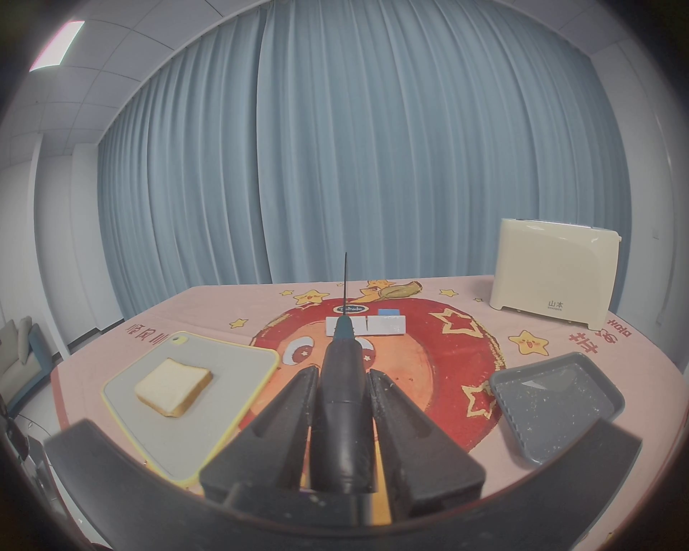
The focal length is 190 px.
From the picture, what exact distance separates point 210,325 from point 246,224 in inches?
31.74

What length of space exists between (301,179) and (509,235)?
92.2 cm

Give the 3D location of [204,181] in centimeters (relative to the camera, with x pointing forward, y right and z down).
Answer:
(94.3, -90.4, -60.7)

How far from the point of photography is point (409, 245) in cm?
91.5

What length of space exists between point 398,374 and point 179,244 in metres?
1.672

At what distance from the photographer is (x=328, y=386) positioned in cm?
7.3

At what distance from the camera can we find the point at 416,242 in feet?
2.948

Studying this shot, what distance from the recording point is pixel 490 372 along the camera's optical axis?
15.9 centimetres

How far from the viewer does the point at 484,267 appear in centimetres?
88.5

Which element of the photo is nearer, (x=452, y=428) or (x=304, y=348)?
(x=452, y=428)

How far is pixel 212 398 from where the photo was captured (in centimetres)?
15.6

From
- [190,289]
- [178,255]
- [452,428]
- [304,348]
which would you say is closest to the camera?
[452,428]

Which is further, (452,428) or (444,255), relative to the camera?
(444,255)

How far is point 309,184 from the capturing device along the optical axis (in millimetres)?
915

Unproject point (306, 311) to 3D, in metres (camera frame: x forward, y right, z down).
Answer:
(0.359, -0.074, 0.072)

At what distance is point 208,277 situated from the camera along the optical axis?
1.171 metres

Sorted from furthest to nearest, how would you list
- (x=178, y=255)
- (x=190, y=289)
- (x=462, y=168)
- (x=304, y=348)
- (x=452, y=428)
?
(x=178, y=255)
(x=462, y=168)
(x=190, y=289)
(x=304, y=348)
(x=452, y=428)

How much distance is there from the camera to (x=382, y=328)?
0.256m

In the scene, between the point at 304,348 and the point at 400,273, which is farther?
the point at 400,273

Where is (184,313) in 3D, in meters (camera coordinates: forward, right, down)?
(0.376, -0.403, 0.096)

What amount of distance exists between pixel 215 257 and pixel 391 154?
1238mm

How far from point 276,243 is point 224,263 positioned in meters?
0.446

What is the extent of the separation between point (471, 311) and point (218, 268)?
137.4 cm
